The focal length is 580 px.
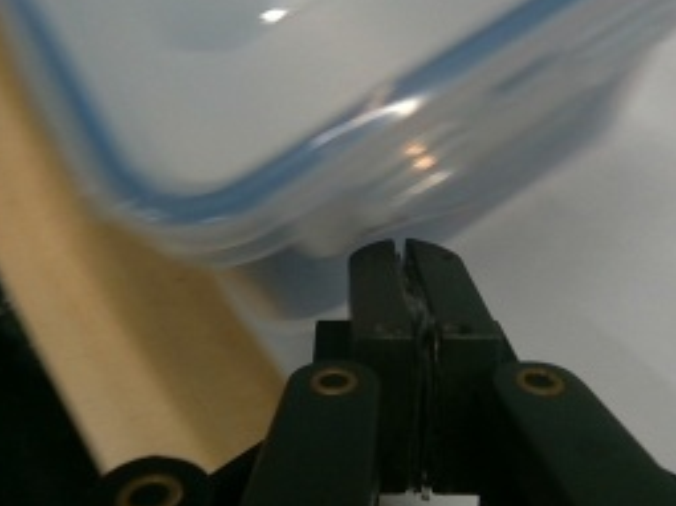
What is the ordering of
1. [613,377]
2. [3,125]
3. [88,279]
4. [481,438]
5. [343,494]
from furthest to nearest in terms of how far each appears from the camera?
[3,125] > [88,279] > [613,377] > [481,438] > [343,494]

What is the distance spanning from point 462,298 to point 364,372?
2.3 cm

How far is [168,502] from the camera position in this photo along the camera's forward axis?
0.06 metres

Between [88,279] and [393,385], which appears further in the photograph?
[88,279]

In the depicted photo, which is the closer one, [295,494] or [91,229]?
[295,494]

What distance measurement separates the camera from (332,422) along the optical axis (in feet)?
0.21

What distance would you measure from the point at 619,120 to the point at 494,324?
0.11m

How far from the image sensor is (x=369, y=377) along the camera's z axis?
7.1 centimetres

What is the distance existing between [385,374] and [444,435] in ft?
0.04

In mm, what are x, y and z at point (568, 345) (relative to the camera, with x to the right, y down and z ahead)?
(58, 23, 142)

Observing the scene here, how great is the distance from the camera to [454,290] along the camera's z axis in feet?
0.29

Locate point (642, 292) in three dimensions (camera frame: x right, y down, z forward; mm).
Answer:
(77, 10, 143)

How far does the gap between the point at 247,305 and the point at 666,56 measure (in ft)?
0.47

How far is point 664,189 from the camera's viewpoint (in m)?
0.15

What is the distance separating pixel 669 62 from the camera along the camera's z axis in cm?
16.8

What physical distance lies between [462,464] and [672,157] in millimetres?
121

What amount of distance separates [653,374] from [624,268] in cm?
2.7

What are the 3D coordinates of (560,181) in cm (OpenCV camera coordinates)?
(6.3, -2.0, 16.0)

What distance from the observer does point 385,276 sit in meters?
0.09

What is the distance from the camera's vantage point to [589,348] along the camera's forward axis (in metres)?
0.14

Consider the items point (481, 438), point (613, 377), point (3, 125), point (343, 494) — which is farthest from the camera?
point (3, 125)

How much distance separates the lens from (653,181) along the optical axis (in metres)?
0.15

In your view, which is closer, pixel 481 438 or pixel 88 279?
pixel 481 438
